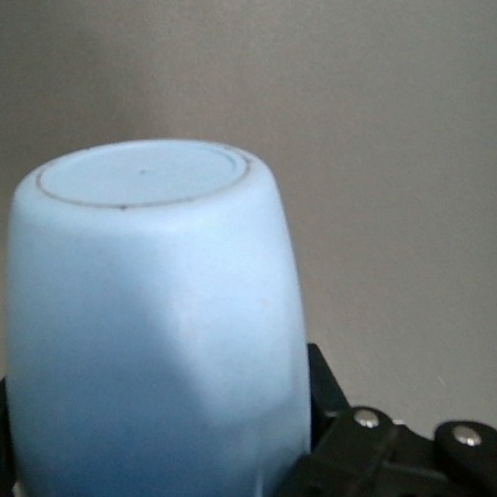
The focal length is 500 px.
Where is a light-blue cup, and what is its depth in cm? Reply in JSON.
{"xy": [158, 381], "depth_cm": 10.6}
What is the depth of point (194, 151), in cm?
14.0
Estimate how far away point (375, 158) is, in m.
0.281
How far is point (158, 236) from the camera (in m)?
0.105
